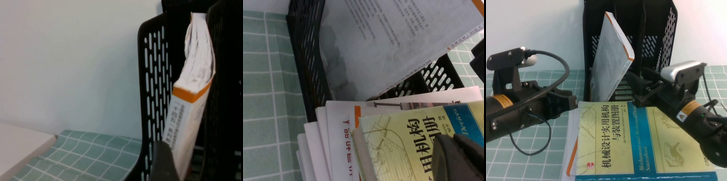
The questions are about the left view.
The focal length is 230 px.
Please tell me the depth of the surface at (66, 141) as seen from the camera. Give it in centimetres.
approx. 58.3 centimeters
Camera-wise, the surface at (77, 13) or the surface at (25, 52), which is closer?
the surface at (77, 13)
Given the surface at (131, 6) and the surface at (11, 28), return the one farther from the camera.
the surface at (11, 28)
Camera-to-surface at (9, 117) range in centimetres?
approx. 76.5 centimeters
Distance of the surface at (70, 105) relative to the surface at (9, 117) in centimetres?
approx. 30.7 centimeters
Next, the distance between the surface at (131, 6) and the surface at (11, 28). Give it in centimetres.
approx. 33.7 centimeters
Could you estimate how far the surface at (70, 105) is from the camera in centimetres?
approx. 58.0 centimeters
